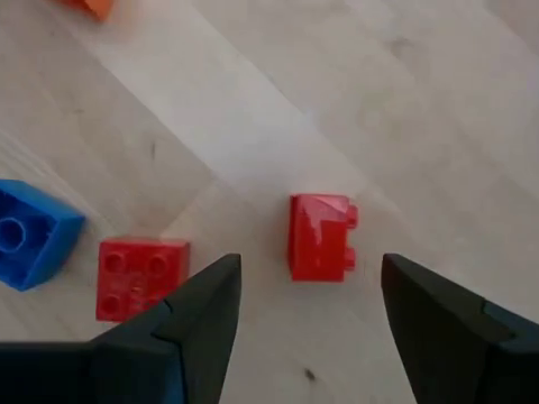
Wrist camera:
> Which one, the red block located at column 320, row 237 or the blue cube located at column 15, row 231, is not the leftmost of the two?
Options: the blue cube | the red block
the red block
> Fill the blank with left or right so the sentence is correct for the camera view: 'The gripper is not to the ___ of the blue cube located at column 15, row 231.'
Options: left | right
left
